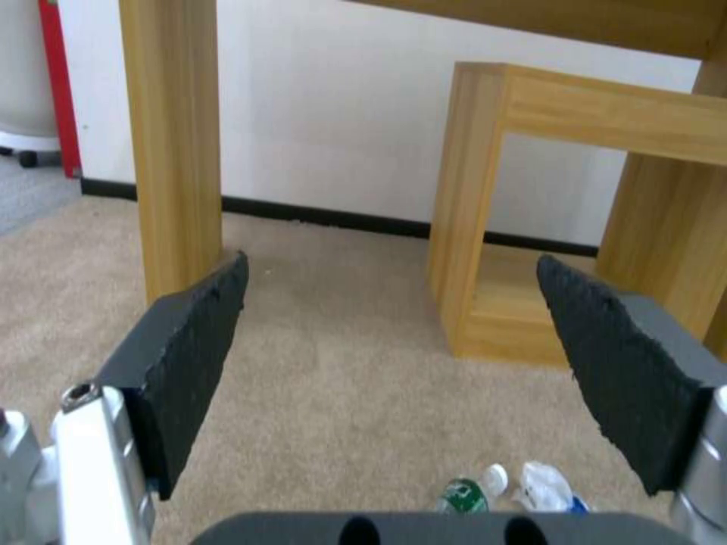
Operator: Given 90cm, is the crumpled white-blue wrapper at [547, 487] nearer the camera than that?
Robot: yes
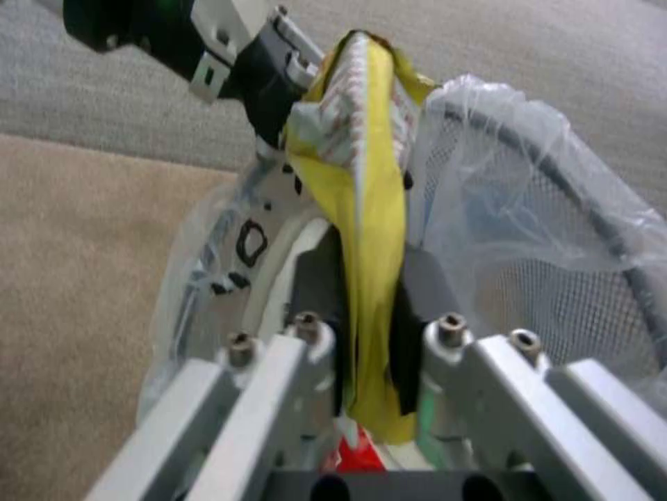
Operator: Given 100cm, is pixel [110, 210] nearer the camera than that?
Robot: yes
